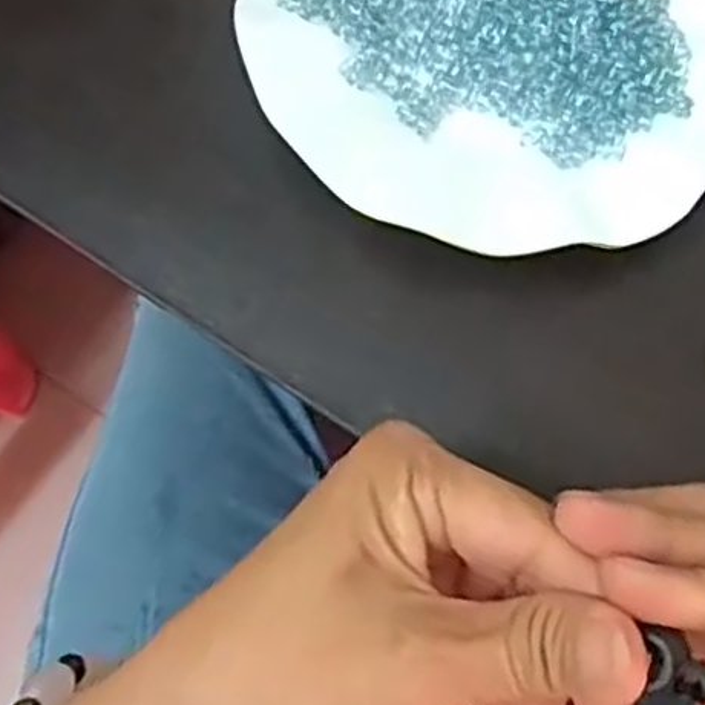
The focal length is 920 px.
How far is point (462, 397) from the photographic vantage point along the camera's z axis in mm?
313

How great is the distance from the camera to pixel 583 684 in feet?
0.65

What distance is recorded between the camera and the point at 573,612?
203mm

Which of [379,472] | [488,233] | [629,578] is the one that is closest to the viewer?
[629,578]

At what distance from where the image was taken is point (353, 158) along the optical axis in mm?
302

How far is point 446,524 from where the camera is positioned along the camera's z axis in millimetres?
218

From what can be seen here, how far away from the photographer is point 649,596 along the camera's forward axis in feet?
0.64

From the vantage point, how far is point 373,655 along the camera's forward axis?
20.2 centimetres

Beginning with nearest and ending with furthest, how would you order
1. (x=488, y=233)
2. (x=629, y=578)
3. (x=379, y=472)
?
(x=629, y=578), (x=379, y=472), (x=488, y=233)

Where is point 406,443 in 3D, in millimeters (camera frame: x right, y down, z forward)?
(14, 22, 226)

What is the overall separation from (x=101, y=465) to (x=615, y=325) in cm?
33.0

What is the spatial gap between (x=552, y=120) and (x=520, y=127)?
0.46 inches

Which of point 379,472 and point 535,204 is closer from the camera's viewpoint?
point 379,472

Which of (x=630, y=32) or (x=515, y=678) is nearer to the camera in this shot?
(x=515, y=678)

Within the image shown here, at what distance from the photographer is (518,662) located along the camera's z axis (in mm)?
203

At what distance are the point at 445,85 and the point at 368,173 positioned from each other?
1.88 inches

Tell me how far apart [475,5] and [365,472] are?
0.18 meters

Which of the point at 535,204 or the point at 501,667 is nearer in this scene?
the point at 501,667

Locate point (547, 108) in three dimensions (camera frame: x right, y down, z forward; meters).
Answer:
(0.068, -0.085, 0.309)

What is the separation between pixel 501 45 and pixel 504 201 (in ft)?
0.20

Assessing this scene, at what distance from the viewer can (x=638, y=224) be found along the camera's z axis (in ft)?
0.95

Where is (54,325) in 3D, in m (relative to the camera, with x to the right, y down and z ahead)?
(-0.317, -0.032, 1.043)
